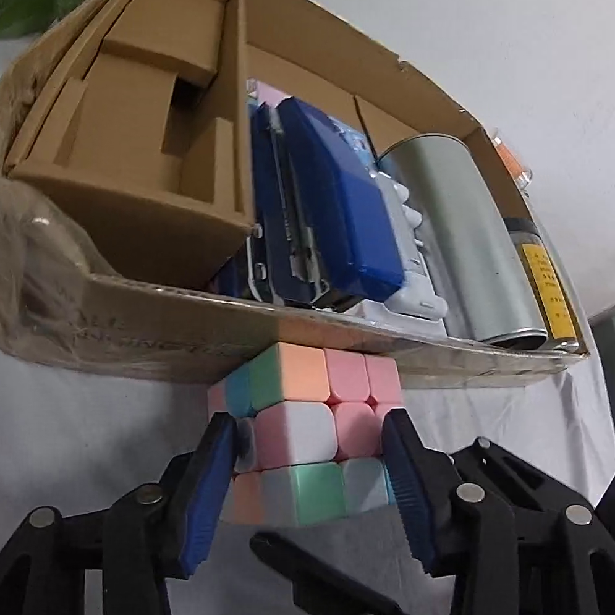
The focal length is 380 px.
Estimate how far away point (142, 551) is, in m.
0.057
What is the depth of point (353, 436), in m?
0.119
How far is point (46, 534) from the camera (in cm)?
5.6
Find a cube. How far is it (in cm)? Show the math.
Position in the image: (310, 430)
Endpoints: (252, 438), (336, 428)
Span in pixels = √((336 − 252)² + (438 − 428)²) = 85 px
Real span ≈ 2.6 cm
Depth = focal length × real span ÷ span in pixels = 380 × 2.6 ÷ 85 = 11.6 cm
